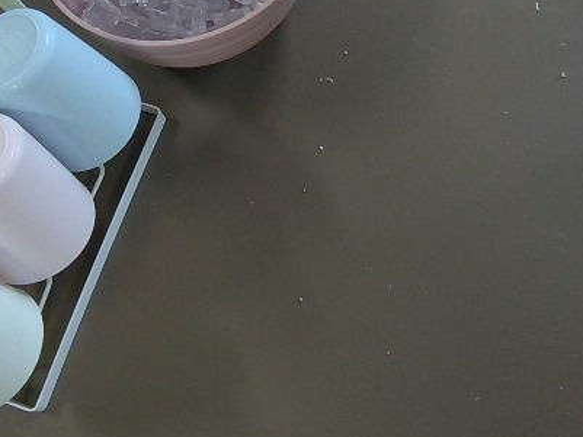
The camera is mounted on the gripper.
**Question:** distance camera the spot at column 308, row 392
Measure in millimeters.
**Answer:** approximately 442 millimeters

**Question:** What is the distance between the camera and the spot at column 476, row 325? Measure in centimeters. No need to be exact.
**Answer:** approximately 44 centimeters

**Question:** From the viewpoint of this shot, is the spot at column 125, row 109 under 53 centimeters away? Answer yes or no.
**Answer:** yes

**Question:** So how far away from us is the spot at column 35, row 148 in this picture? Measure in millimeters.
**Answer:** approximately 352 millimeters

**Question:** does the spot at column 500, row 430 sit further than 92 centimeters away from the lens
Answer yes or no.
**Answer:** no

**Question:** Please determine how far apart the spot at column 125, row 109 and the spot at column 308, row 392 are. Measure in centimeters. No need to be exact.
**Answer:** approximately 21 centimeters

